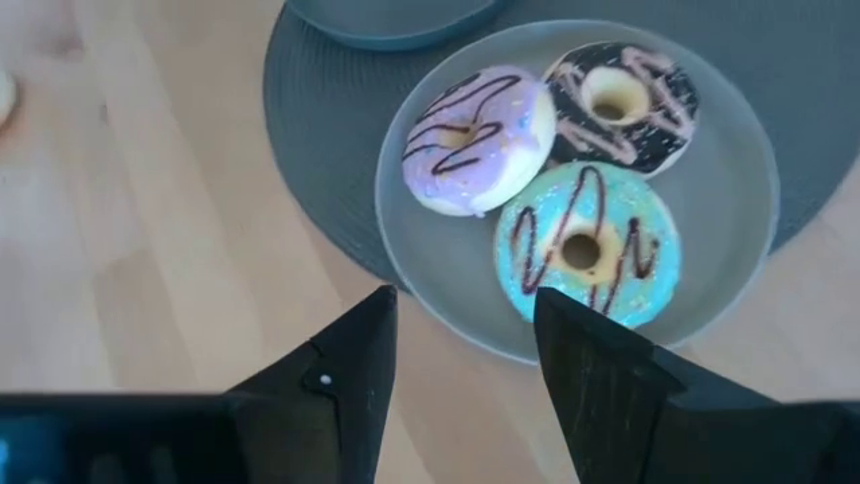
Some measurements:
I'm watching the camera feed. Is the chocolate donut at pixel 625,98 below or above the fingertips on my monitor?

Above.

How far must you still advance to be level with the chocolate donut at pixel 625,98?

144 millimeters.

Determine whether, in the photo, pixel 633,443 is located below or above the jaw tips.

Below.

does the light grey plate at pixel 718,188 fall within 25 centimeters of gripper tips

Yes.

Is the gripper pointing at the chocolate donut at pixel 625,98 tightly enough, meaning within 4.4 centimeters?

No.

